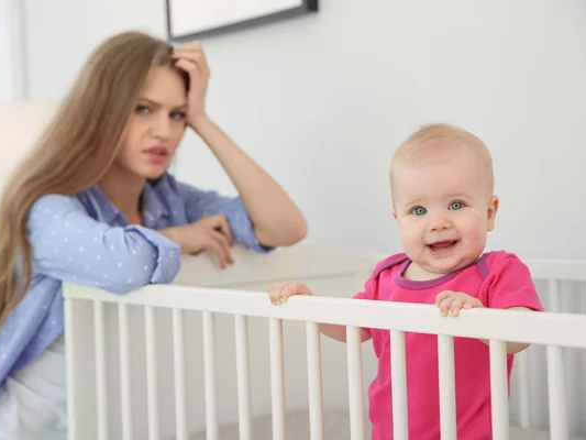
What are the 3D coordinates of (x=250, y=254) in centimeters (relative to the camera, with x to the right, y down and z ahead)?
(-7, 5, 133)

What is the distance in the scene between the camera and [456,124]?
1391 millimetres

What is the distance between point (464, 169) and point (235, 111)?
3.53ft

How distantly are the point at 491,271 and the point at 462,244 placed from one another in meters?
0.04

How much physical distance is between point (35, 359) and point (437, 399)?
655 millimetres

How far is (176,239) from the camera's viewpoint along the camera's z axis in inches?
48.9

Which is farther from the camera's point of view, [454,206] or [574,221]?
[574,221]

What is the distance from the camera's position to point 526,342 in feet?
2.18

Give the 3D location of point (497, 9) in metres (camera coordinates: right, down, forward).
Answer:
(0.32, -0.33, 1.32)

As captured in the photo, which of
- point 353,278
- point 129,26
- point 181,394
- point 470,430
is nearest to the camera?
point 470,430

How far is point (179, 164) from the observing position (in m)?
2.02

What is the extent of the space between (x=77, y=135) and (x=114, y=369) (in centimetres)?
36

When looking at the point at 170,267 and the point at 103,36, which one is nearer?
the point at 170,267

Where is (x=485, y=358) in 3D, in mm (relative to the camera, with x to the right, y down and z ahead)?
(197, 141, 862)

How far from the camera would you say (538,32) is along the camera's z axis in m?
1.28

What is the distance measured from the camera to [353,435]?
32.0 inches

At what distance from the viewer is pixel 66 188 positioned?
124 centimetres

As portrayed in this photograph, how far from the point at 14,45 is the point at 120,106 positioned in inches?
55.6

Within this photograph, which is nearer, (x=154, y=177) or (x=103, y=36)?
(x=154, y=177)

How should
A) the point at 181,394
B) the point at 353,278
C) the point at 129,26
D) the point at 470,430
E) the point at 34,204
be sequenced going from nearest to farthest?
the point at 470,430 < the point at 181,394 < the point at 34,204 < the point at 353,278 < the point at 129,26

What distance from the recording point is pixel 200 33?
73.3 inches

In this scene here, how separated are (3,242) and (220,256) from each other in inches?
12.4

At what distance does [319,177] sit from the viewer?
1.66 meters
